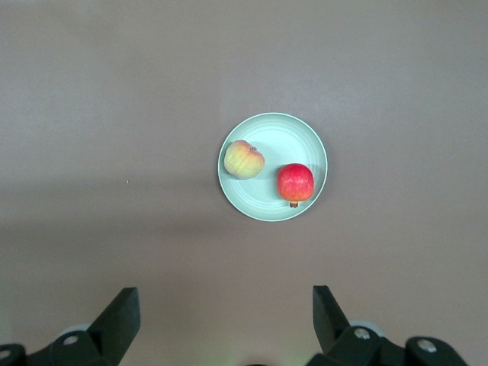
Let's figure out how wide the green plate is. Tell me briefly.

Just about 226 millimeters.

Estimate how far the green plate near (285, 140) lies from the pomegranate near (295, 177) in the physical scene. Answer in a sentence.

I'd say 100 millimeters.

Quick one: depth of the pomegranate near (295, 177)? Answer in a sentence.

It's 554 millimeters away.

The pomegranate near (295, 177) — how wide is it in reality? Tell me briefly.

Best guess: 72 millimeters.

Depth to the green plate, please. Answer in a sentence.

The camera is 616 millimeters from the green plate.

